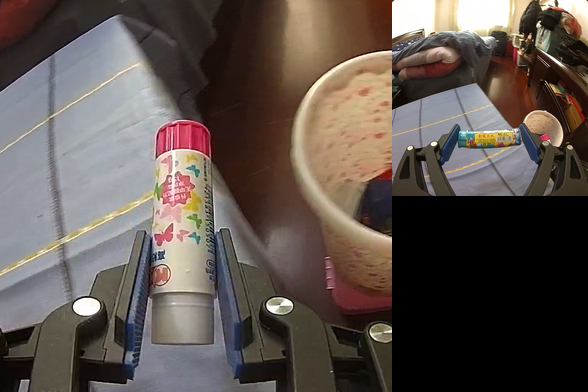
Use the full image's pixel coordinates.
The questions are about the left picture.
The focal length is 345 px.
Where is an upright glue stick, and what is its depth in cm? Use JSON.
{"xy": [182, 216], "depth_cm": 11.4}
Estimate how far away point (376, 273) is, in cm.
29.0
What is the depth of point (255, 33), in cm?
114.0
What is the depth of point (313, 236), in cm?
65.5
